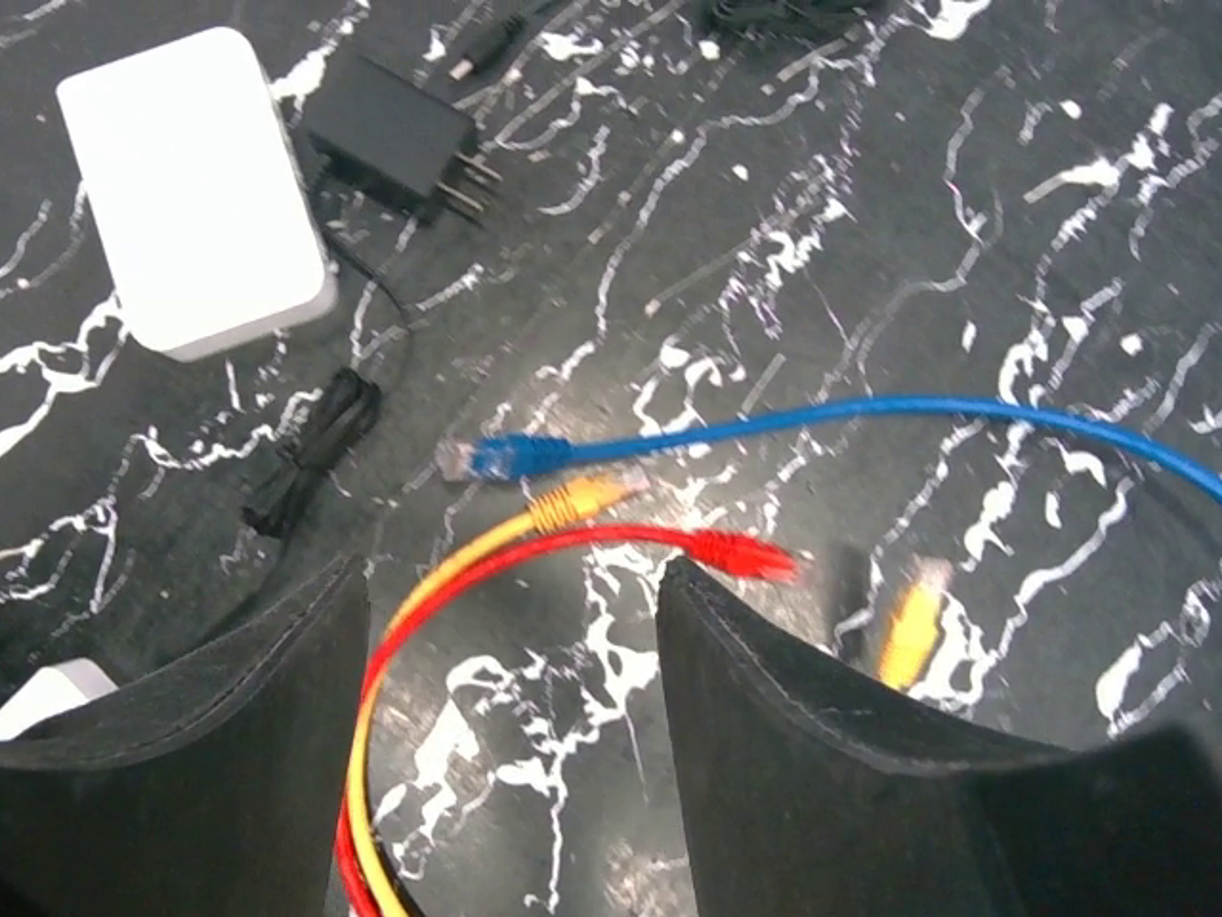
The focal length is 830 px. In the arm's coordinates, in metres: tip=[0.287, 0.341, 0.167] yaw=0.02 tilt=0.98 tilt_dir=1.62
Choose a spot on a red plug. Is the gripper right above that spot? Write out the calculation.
Red plug: pixel (732, 553)
Going straight down, the gripper lands at: (510, 561)
Offset right in the image: about 0.078 m
Offset up in the image: about 0.002 m
Image right, in the arm's axes = (cos(yaw), sin(yaw)) = (cos(0.02), sin(0.02)) = (1.000, 0.020)
Image up, in the arm's axes = (-sin(yaw), cos(yaw)) = (-0.020, 1.000)
Move = offset right * image right + offset up * image up = 0.078 * (1.000, 0.020) + 0.002 * (-0.020, 1.000) = (0.078, 0.004) m
Target = tip + move = (0.287, 0.341) + (0.078, 0.004) = (0.365, 0.345) m
Length of the move = sqrt(0.078^2 + 0.004^2) = 0.078 m
Lined up (within 0.02 m)? 0.078 >= 0.02, so no
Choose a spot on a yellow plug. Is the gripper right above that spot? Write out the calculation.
Yellow plug: pixel (585, 495)
Going straight down, the gripper lands at: (510, 561)
Offset right in the image: about 0.026 m
Offset up in the image: about 0.022 m
Image right, in the arm's axes = (cos(yaw), sin(yaw)) = (cos(0.02), sin(0.02)) = (1.000, 0.020)
Image up, in the arm's axes = (-sin(yaw), cos(yaw)) = (-0.020, 1.000)
Move = offset right * image right + offset up * image up = 0.026 * (1.000, 0.020) + 0.022 * (-0.020, 1.000) = (0.026, 0.023) m
Target = tip + move = (0.287, 0.341) + (0.026, 0.023) = (0.313, 0.364) m
Length of the move = sqrt(0.026^2 + 0.023^2) = 0.035 m
Lined up (within 0.02 m)? 0.035 >= 0.02, so no
